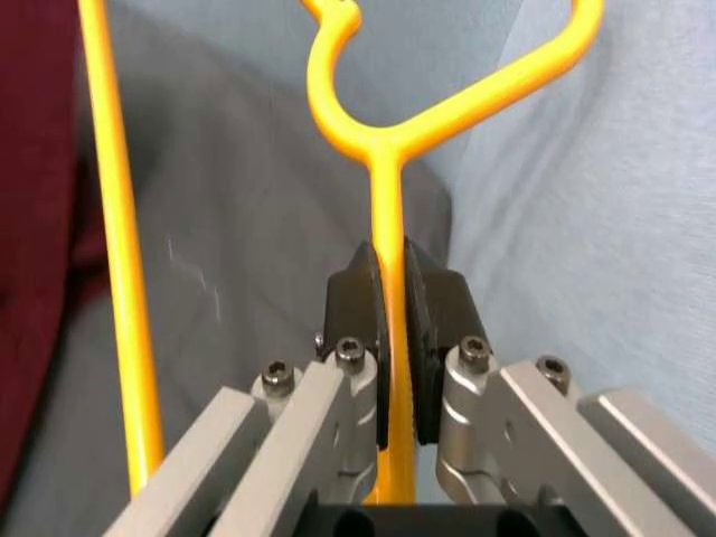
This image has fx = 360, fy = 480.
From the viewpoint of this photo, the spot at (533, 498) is 7 cm away.
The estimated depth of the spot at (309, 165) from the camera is 39 cm.
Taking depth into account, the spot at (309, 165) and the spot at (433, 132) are 27 cm apart.
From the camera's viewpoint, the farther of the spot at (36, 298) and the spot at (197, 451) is the spot at (36, 298).
